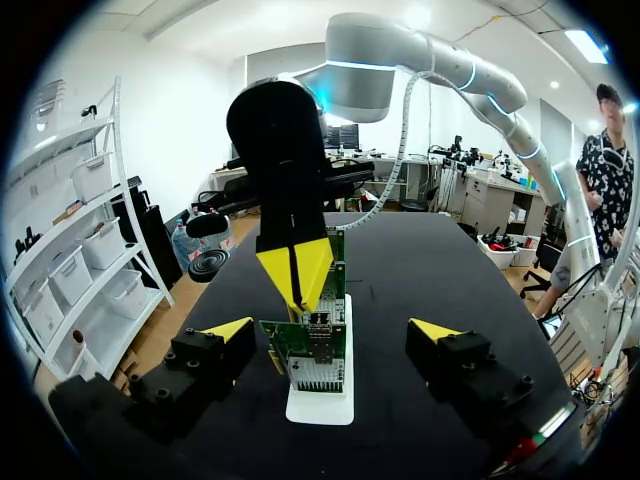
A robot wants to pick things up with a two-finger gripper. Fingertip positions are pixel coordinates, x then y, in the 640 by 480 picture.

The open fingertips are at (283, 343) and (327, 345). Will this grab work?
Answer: No

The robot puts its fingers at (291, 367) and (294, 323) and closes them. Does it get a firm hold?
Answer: Yes

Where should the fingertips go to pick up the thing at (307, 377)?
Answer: [[256, 338], [359, 346]]

